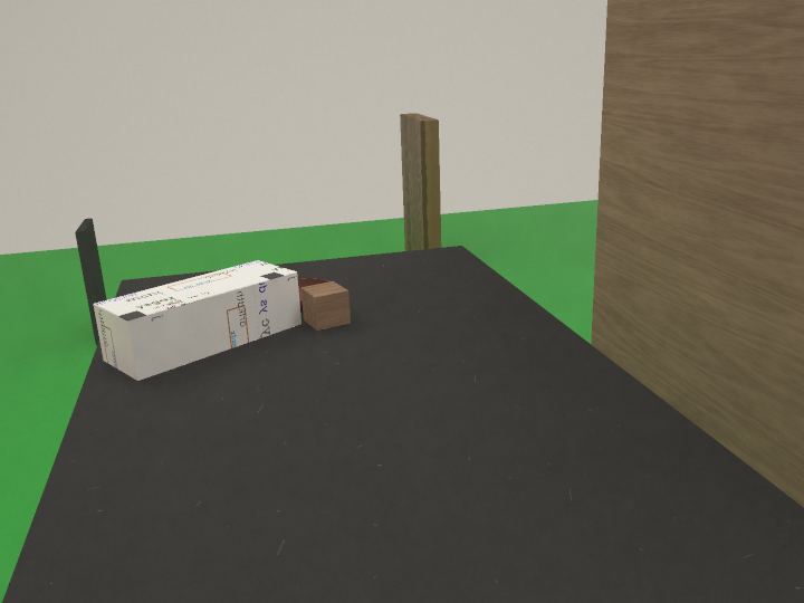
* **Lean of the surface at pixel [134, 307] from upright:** 90°
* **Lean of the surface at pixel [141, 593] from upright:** 90°
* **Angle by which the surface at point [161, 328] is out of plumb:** 0°
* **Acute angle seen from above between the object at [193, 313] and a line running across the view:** 45°
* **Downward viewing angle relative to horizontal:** 19°
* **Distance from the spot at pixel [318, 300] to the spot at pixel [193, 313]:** 14cm
